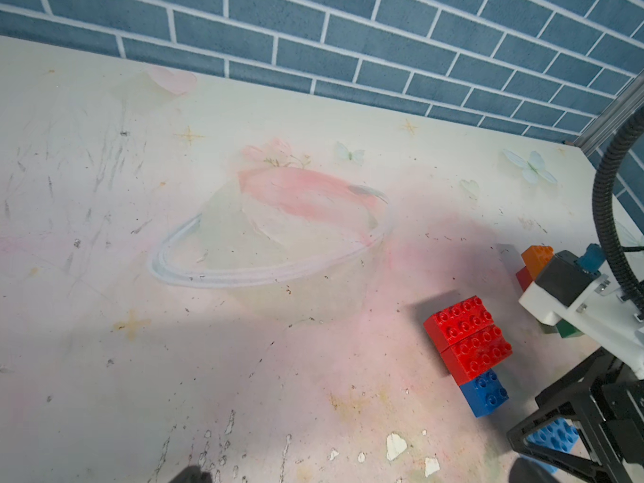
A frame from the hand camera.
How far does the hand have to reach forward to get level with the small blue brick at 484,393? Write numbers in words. Sixteen centimetres
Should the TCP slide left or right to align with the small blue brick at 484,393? Right
